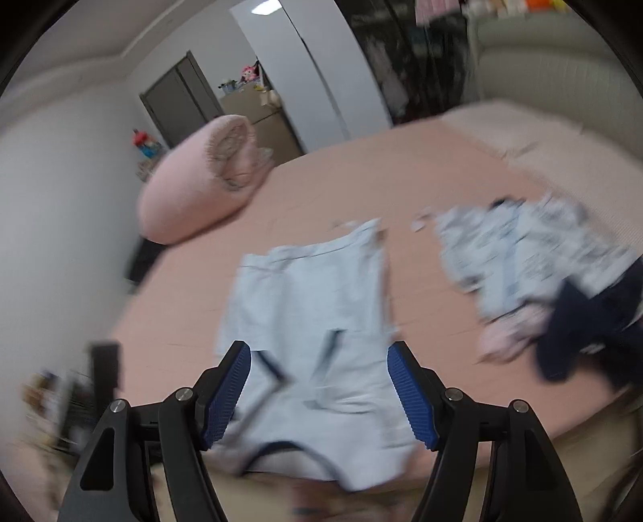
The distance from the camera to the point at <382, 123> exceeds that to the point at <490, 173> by 1.2 m.
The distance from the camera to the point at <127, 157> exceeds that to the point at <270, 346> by 1.4 m.
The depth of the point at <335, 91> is 1.5 m.
